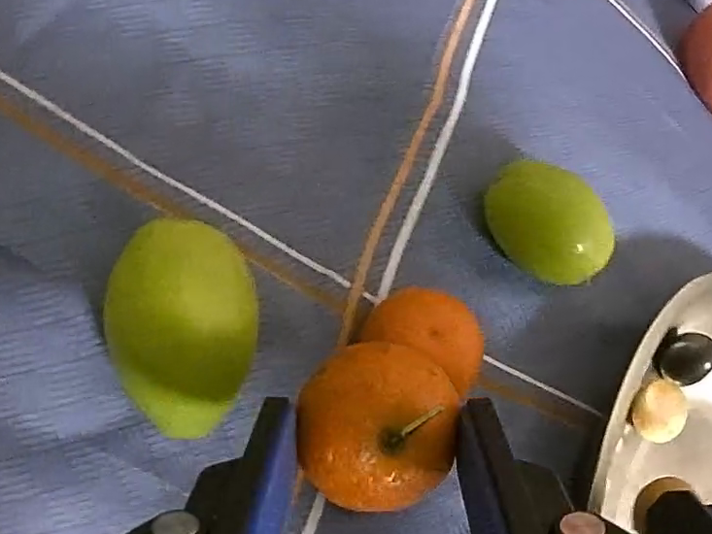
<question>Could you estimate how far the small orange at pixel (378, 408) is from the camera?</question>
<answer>About 11.2 centimeters from the camera.</answer>
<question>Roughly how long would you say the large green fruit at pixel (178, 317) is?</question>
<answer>Somewhere around 5.2 centimeters.</answer>
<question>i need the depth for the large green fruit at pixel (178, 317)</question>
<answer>Close to 12.6 centimeters.</answer>
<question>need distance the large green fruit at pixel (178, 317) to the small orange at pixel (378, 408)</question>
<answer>About 4.9 centimeters, straight-line.</answer>
